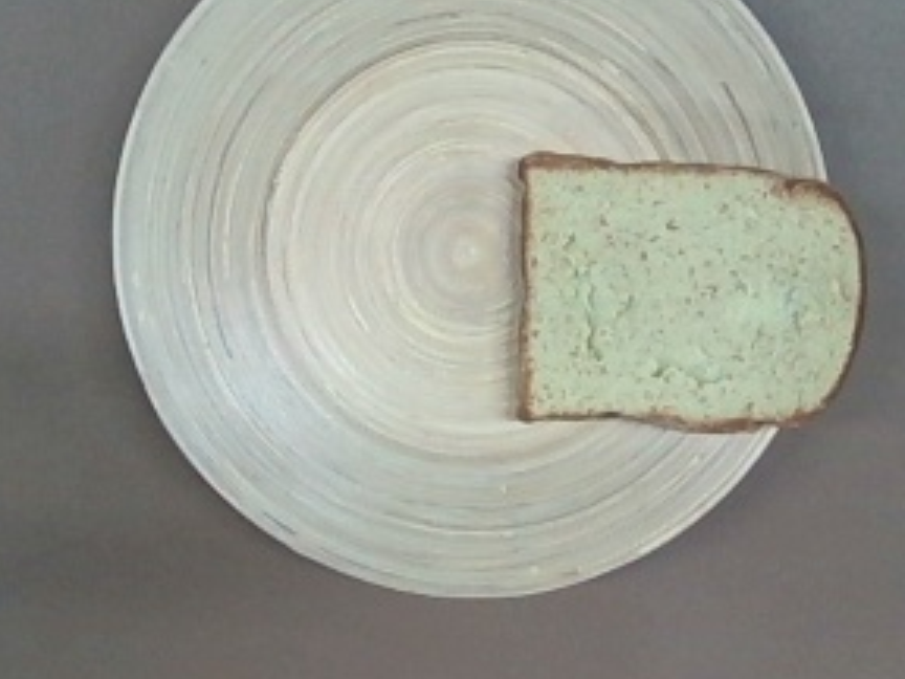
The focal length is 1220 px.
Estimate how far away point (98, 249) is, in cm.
55.2
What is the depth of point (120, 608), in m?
0.59
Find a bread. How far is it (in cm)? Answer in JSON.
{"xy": [696, 297], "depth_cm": 50.8}
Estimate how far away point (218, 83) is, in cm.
50.6
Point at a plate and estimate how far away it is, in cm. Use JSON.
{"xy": [337, 117], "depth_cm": 52.6}
